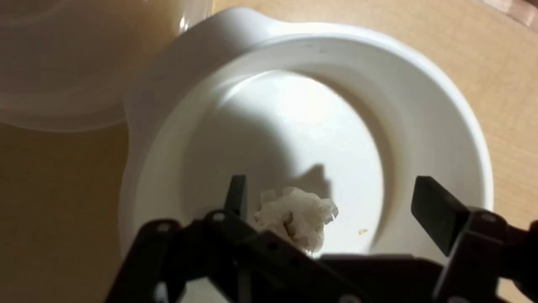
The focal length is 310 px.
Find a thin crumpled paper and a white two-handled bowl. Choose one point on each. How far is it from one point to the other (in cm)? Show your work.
Thin crumpled paper: at (309, 214), depth ≈ 21.6 cm
White two-handled bowl: at (420, 105), depth ≈ 19.8 cm
Gap in the image plane ≈ 10.0 cm
Depth gap = 21.6 - 19.8 = 1.8 cm
Straight-line distance = sqrt(gap in the image plane^2 + depth gap^2) = sqrt(10.0^2 + 1.8^2) = 10.2 cm
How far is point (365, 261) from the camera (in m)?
0.094
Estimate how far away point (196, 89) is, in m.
0.150
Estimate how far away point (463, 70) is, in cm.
26.1
